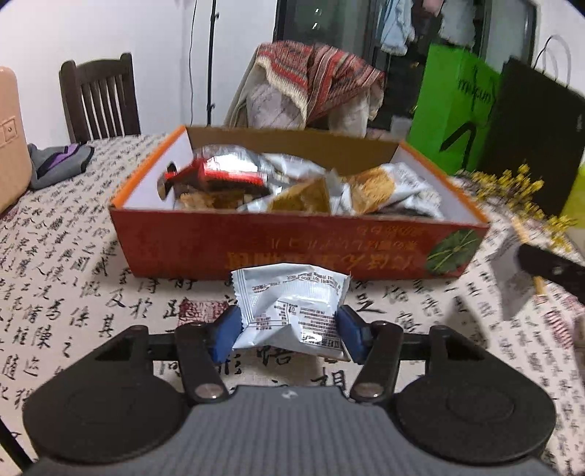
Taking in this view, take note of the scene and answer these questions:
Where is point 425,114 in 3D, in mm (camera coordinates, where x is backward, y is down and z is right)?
(-464, -264, 274)

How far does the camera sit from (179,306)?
194mm

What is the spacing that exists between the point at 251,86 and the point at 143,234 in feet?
3.27

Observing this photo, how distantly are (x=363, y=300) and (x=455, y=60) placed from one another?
1.563 feet

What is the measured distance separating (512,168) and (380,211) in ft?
1.49

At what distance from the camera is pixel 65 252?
0.22m

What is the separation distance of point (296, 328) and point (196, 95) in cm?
167.6

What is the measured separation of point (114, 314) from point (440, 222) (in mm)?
268

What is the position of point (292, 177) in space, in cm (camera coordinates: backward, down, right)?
(-24.6, -6.1, 0.1)

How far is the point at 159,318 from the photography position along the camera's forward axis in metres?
0.18

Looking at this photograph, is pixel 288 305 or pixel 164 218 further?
pixel 164 218

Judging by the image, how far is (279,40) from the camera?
1431 mm

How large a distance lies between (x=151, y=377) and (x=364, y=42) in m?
2.10

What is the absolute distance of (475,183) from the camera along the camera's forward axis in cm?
43.2

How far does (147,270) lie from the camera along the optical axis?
204 millimetres

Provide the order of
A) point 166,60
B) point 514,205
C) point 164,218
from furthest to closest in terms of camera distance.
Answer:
point 166,60
point 514,205
point 164,218

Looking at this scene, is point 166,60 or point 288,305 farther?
point 166,60

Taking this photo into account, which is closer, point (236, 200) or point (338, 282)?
point (338, 282)

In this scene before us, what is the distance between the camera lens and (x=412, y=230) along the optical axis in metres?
0.20

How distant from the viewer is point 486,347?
18.2 cm

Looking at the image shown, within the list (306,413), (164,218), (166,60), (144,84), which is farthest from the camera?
(166,60)

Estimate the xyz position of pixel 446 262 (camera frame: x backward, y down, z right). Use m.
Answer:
(-0.230, 0.018, 0.147)

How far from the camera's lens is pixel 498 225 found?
360 mm
